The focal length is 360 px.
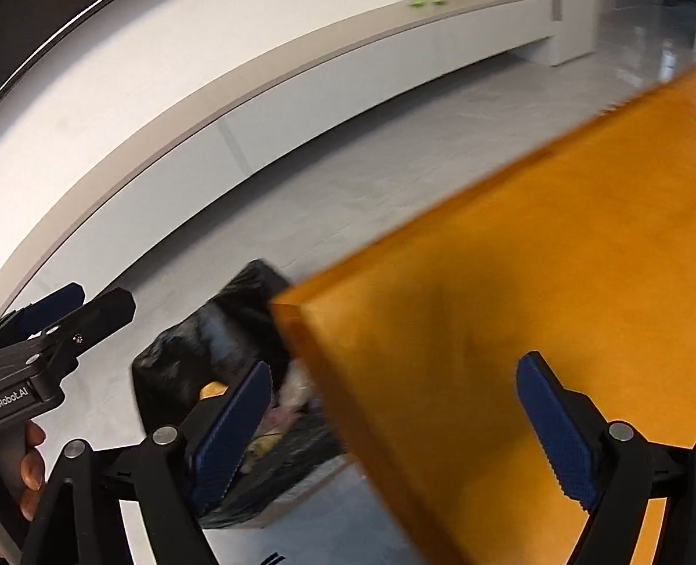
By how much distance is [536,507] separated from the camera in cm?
11.9

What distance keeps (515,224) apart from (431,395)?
0.398 feet

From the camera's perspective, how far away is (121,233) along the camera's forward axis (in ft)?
2.462

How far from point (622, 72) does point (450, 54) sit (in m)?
0.920

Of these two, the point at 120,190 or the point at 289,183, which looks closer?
the point at 120,190

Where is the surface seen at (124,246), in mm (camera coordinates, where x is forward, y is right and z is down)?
(777, -573, -84)

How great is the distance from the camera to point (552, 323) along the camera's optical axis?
165 mm

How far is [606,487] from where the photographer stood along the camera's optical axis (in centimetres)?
4.8

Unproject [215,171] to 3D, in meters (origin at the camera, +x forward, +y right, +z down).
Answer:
(0.793, -0.328, -0.262)

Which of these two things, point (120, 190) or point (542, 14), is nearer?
point (120, 190)

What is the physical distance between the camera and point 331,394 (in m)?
0.180

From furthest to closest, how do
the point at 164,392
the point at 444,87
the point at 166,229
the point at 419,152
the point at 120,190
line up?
the point at 444,87
the point at 419,152
the point at 166,229
the point at 120,190
the point at 164,392

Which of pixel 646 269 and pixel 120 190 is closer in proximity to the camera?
pixel 646 269

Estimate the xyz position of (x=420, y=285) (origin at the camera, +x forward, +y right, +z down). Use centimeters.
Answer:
(20.2, 4.2, 0.2)

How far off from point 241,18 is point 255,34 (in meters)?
0.070

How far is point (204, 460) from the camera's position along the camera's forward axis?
6.9cm

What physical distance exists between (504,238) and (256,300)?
0.475m

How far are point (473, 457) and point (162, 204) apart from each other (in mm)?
851

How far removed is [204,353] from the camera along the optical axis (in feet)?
1.954

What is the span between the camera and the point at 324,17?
2.904 ft

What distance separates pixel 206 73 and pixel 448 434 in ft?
3.523

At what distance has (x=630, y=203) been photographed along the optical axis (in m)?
0.188

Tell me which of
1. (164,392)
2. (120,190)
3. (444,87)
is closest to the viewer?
(164,392)
